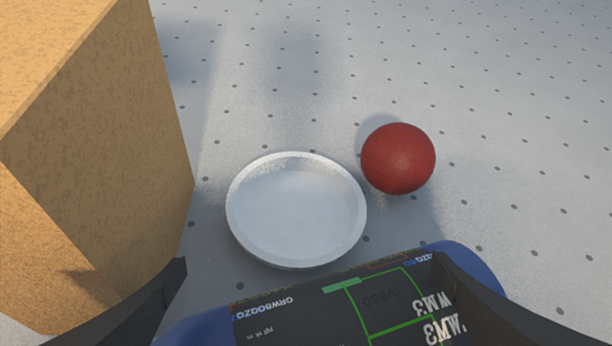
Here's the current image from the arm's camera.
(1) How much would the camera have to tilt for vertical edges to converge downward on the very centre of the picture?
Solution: ~41°
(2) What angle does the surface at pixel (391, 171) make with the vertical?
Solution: ~24°
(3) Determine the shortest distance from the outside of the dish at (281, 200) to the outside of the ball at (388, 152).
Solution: ~0.007 m
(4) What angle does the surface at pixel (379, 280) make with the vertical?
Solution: ~65°
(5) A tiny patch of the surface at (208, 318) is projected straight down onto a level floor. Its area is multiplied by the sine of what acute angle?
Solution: ~45°
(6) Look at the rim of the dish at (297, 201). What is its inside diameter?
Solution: ~0.071 m
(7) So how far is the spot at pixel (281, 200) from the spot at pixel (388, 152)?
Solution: ~0.069 m
